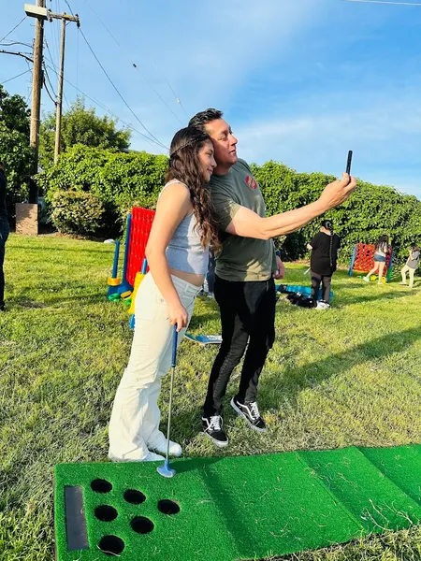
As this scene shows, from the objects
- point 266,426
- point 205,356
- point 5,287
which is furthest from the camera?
point 5,287

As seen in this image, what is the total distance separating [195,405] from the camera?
3.31 m

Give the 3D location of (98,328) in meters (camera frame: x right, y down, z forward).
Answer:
(-1.28, 0.55, 4.82)

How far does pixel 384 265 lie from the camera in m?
12.3

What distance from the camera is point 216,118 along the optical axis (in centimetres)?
235

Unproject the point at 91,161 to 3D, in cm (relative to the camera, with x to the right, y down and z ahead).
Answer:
(-385, -385, 1355)

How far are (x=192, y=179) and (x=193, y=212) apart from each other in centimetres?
16

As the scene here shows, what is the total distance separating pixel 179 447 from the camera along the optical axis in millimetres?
2637

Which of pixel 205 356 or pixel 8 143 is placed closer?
pixel 205 356

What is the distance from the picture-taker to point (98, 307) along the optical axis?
5637 millimetres

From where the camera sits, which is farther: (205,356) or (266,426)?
(205,356)

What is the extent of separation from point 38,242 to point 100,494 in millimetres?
9982

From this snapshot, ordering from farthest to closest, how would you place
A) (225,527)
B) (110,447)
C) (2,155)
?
(2,155), (110,447), (225,527)

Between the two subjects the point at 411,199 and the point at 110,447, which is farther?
the point at 411,199

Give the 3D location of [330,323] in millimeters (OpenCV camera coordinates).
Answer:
(1837, 665, 6418)

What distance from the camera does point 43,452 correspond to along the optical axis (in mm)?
2477

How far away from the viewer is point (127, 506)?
2039mm

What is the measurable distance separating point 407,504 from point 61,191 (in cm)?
1283

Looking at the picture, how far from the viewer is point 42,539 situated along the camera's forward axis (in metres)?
1.88

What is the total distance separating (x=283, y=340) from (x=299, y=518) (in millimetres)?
3189

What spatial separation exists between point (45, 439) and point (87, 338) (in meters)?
1.90

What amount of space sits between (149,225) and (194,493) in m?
4.25

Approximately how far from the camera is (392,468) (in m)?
2.78
